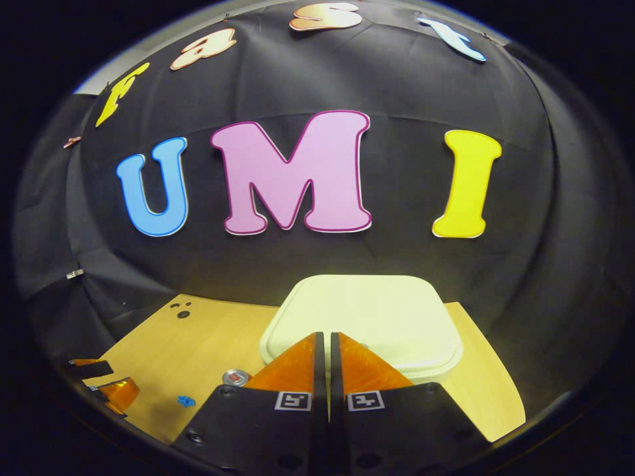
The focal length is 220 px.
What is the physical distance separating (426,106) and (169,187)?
653 mm

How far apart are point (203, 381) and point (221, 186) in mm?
544

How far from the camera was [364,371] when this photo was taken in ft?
0.296

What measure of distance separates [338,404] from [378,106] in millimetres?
485

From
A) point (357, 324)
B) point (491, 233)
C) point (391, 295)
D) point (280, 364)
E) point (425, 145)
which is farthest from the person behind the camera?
point (491, 233)

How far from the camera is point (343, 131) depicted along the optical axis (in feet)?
1.220

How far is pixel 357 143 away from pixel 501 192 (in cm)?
38.2

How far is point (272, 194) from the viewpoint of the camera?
0.452 metres

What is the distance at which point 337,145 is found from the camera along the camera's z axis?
387 millimetres

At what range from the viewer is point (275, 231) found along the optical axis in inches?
19.47

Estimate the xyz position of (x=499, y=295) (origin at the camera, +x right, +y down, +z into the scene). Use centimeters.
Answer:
(60.6, 21.4, 49.0)

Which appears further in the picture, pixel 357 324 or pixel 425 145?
pixel 425 145

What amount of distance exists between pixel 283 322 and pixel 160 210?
0.533 metres

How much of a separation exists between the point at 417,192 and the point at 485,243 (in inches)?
10.30

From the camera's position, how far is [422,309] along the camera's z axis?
8.33 inches

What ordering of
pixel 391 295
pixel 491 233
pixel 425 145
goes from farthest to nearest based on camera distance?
pixel 491 233
pixel 425 145
pixel 391 295

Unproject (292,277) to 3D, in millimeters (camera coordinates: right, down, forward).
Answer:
(-67, 122, 564)

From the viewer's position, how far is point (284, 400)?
0.061 meters

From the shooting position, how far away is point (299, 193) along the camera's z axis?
443 mm

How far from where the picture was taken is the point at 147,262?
61.6 cm

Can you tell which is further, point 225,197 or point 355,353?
point 225,197

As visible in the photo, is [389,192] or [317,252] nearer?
[389,192]

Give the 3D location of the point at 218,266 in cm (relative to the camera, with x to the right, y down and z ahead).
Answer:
(-29.5, 9.5, 58.2)
